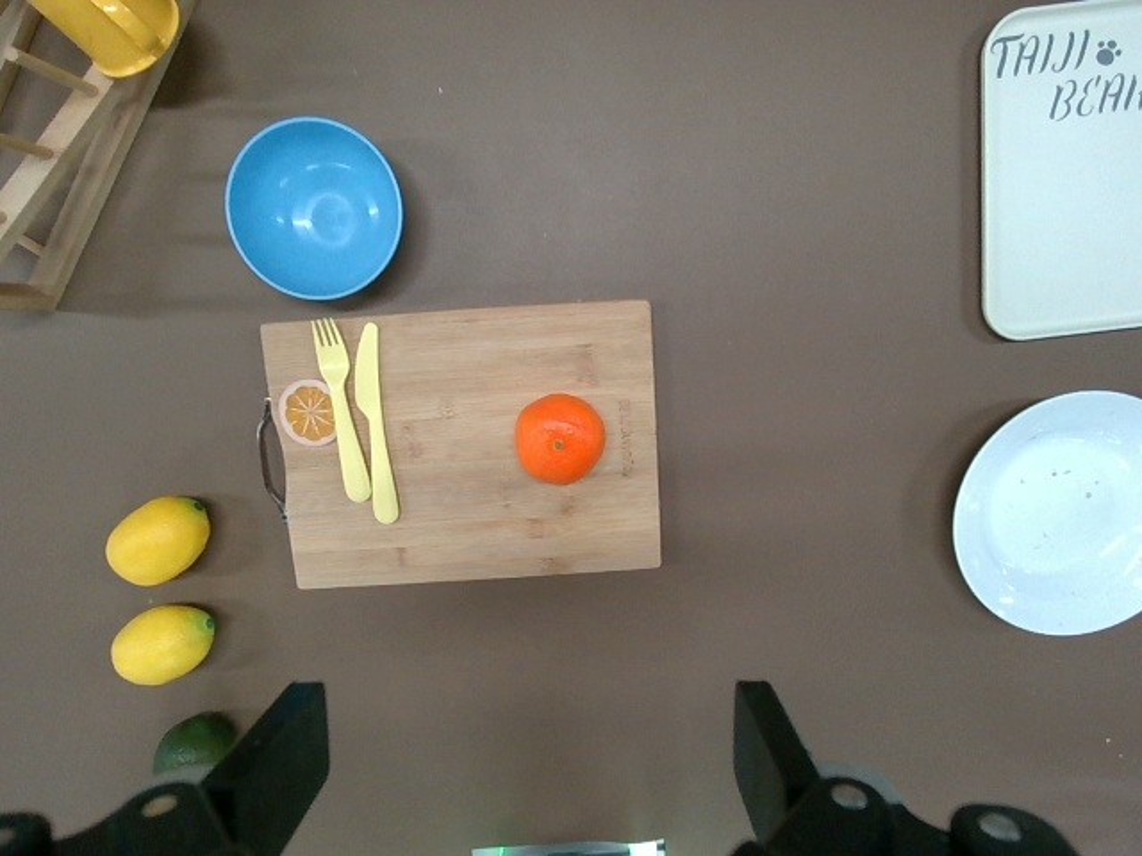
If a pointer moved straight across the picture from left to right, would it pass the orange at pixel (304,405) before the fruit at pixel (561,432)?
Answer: yes
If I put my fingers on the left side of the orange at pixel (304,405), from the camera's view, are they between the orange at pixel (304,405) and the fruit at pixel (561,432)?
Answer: no
